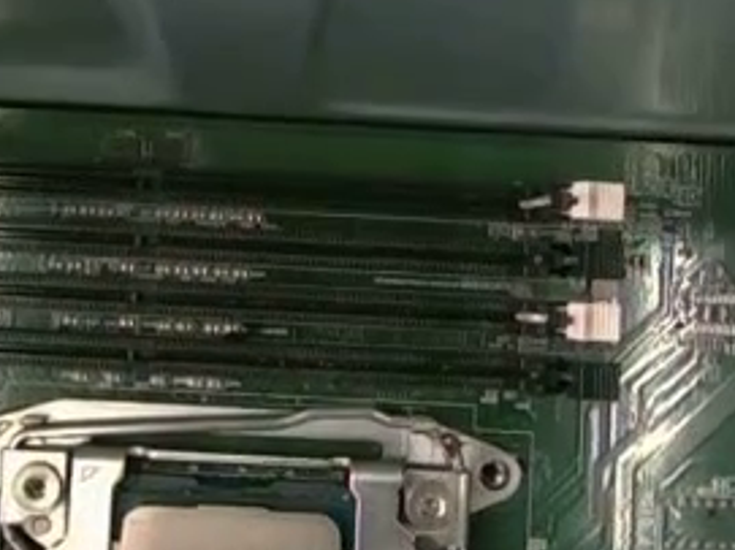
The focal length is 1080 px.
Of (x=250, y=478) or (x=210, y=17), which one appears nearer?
(x=210, y=17)

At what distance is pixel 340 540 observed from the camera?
190 mm

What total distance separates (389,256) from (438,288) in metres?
0.01

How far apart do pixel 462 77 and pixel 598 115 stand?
3.2cm

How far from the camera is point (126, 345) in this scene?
0.634ft

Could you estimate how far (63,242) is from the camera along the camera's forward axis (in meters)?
0.19

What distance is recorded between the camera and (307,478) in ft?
0.63

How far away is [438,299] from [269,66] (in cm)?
6.0

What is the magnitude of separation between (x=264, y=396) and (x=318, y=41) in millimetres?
76

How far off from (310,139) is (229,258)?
2.6 centimetres

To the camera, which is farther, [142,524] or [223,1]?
[142,524]

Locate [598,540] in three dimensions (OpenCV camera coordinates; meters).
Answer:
(0.042, 0.048, 0.204)

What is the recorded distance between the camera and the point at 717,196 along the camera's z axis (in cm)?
20.6

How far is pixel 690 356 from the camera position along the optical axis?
20.6 centimetres

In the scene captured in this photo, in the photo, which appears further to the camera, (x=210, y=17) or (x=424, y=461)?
(x=424, y=461)

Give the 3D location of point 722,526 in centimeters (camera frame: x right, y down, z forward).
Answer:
(6.5, 4.6, 20.6)

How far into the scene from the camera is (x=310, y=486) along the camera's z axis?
0.633 ft

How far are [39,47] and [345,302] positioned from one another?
72mm

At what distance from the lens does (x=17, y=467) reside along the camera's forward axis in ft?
0.62

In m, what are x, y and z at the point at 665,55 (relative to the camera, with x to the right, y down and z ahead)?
(0.039, -0.029, 0.142)

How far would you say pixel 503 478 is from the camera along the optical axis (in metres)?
0.20
